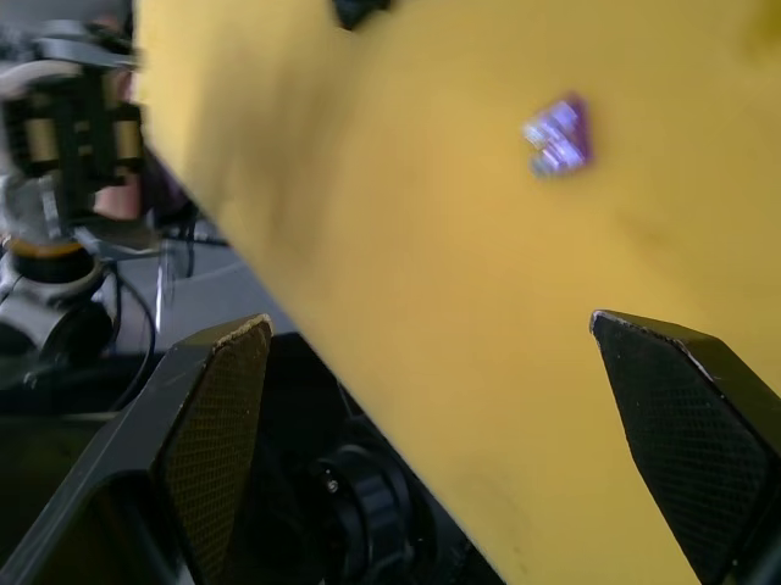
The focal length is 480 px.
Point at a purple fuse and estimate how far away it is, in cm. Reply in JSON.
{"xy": [557, 133], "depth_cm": 13.2}
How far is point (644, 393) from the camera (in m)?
0.084
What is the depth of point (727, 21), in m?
0.103
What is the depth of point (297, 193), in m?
0.264
